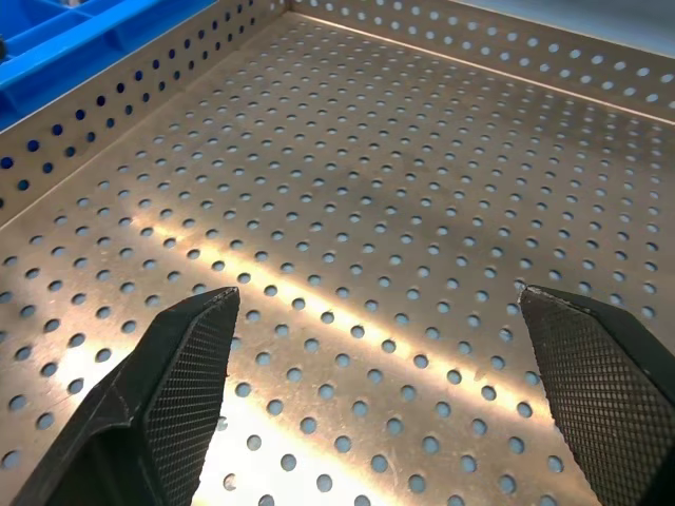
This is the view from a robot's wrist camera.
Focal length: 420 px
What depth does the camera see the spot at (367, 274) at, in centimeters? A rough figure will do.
24 cm
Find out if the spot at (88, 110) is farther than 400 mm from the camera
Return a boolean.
False
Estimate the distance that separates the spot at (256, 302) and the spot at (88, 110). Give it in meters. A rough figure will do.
0.17 m
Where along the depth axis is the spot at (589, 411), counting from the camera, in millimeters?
76 mm
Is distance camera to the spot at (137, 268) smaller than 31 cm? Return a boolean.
True
